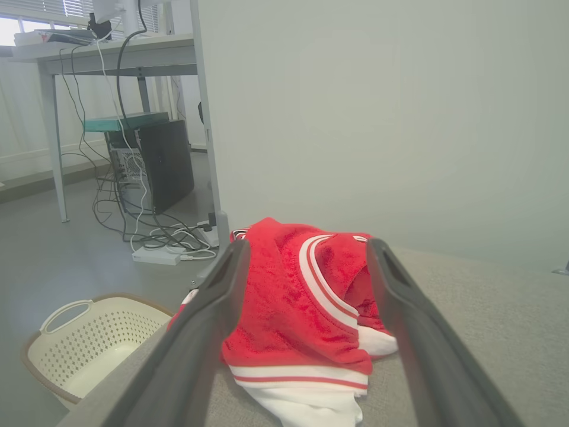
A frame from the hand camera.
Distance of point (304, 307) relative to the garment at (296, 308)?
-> 1.1 cm.
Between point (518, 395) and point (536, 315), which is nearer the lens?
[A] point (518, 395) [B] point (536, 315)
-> A
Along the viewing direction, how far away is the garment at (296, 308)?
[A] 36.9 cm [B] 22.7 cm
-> B
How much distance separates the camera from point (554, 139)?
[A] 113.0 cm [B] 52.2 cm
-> B
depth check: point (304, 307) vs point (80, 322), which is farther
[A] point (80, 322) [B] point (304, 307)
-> A
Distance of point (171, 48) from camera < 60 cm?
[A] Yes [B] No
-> B
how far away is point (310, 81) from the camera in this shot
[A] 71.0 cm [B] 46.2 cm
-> A
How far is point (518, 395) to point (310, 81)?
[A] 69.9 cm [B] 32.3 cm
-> A
